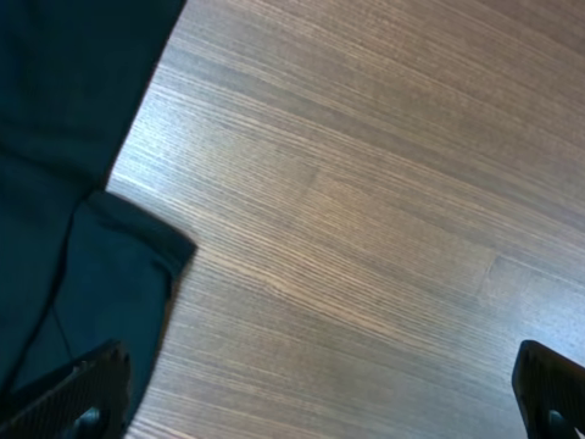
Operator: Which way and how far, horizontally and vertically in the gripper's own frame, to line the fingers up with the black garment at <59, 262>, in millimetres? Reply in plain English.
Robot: Shift 178 mm to the left and 69 mm down.
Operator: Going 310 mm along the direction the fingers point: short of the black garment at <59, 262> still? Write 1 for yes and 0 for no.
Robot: 0
